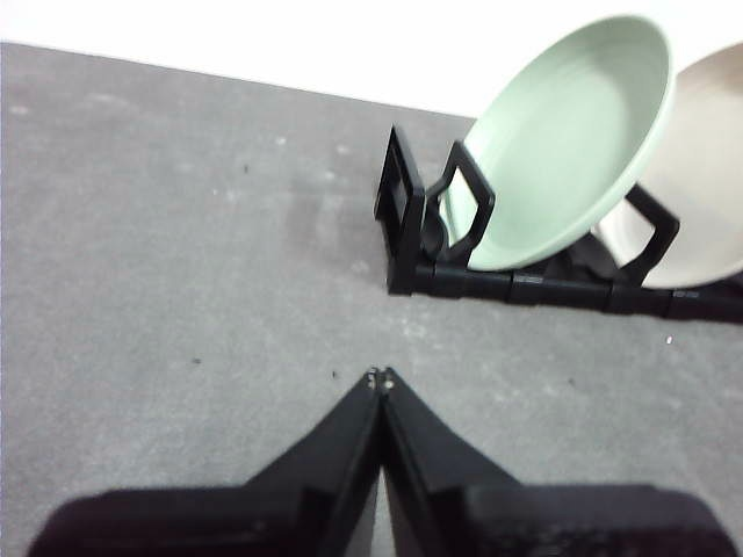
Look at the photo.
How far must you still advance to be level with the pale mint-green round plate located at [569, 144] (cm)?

26.8 cm

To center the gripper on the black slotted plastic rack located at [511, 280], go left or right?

right

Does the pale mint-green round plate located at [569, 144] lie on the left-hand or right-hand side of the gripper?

right

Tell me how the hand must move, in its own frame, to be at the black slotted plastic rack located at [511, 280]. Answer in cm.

right: 9.3 cm, down: 5.9 cm and forward: 23.4 cm

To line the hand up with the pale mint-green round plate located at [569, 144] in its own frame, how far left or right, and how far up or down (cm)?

right: 13.4 cm and up: 3.0 cm

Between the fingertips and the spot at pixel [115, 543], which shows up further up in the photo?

the fingertips

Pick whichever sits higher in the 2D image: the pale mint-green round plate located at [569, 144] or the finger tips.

the pale mint-green round plate located at [569, 144]

